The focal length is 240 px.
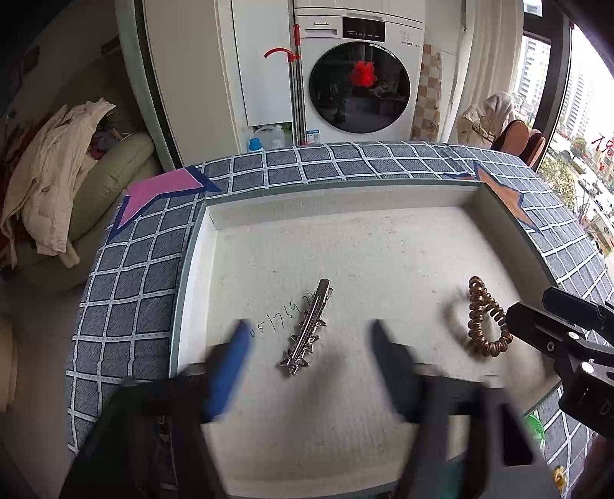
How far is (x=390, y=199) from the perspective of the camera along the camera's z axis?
21.0cm

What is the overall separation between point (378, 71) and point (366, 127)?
314mm

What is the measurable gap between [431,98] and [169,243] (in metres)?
1.398

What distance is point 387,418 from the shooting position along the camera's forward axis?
113mm

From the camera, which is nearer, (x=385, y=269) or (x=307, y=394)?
(x=307, y=394)

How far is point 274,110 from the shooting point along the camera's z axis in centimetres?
98.7

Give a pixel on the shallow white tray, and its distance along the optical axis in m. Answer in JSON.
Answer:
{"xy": [384, 200], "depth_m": 0.210}

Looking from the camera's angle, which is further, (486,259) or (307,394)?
(486,259)

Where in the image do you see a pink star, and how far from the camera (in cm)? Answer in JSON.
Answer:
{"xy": [161, 192], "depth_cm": 26.7}

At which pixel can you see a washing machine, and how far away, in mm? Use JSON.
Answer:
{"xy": [361, 81], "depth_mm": 844}

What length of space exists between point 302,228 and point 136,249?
0.608 feet

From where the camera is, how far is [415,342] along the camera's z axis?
0.141 m

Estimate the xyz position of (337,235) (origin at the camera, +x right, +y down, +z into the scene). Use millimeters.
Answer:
(24, -23, 200)

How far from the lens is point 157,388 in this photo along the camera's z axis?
0.062 meters

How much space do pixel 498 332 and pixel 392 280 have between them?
103mm

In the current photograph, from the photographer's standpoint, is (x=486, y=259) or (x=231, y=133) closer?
(x=486, y=259)

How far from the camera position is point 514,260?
0.555ft

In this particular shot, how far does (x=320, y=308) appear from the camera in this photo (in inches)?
5.87

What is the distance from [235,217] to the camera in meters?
0.201

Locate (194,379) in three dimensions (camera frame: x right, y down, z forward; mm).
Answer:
(-41, 42, 70)

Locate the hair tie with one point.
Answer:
[486,319]
